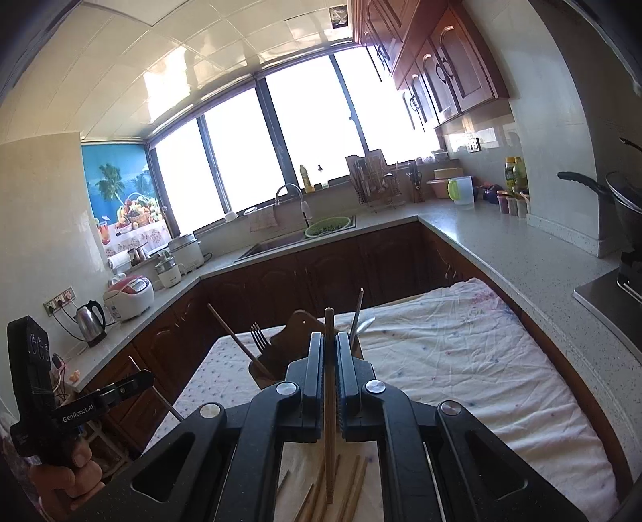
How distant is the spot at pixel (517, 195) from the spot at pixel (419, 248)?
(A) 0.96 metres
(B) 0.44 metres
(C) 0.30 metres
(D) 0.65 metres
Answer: (D) 0.65 metres
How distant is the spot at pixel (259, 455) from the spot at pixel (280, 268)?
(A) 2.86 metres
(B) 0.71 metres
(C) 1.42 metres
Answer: (C) 1.42 metres
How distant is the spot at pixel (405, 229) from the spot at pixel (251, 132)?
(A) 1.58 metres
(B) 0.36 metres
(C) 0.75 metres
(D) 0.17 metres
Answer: (A) 1.58 metres
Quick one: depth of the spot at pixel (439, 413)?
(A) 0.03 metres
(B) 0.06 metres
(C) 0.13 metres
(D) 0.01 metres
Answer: (B) 0.06 metres
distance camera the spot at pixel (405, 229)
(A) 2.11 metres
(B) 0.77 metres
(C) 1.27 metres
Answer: (C) 1.27 metres
